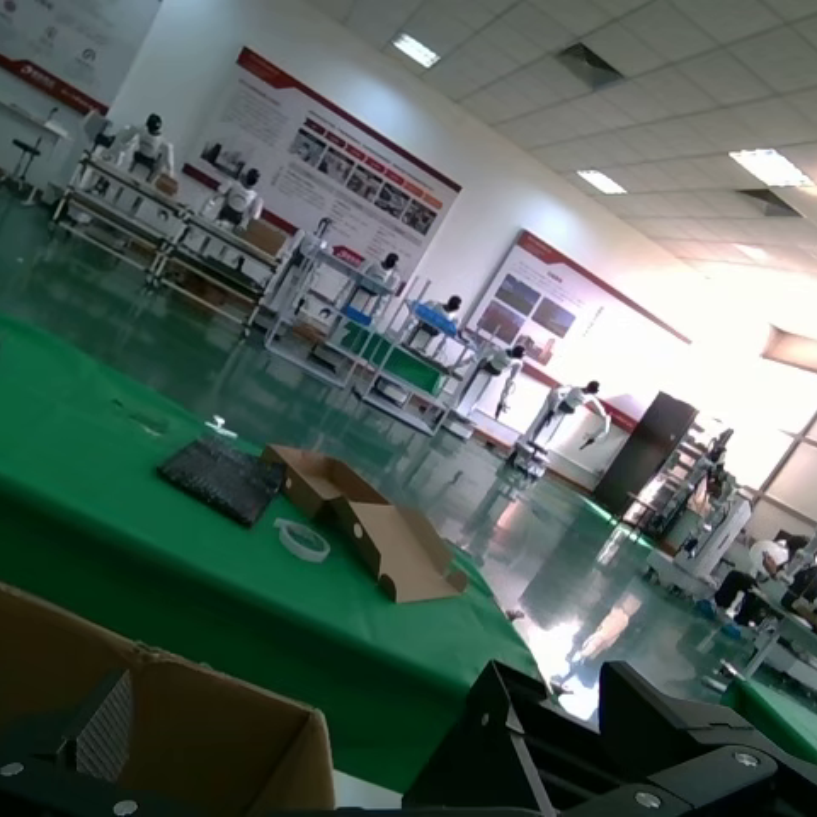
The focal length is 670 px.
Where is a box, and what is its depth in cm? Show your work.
Position in the image: (399, 543)
Opposite edges: (298, 450), (447, 596)
Apparent span = √((447 - 298)² + (596 - 450)²) = 209 px
Actual span ≈ 40.9 cm
Distance from the camera = focal length × actual span / apparent span = 670 × 40.9 / 209 = 131.1 cm
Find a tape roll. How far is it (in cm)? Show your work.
Position in the image: (300, 540)
Opposite edges: (280, 531), (327, 555)
Apparent span = √((327 - 280)² + (555 - 531)²) = 53 px
Actual span ≈ 8.5 cm
Distance from the camera = focal length × actual span / apparent span = 670 × 8.5 / 53 = 107.5 cm
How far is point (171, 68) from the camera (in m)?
6.992
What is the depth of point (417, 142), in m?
7.629
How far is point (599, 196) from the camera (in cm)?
771.8
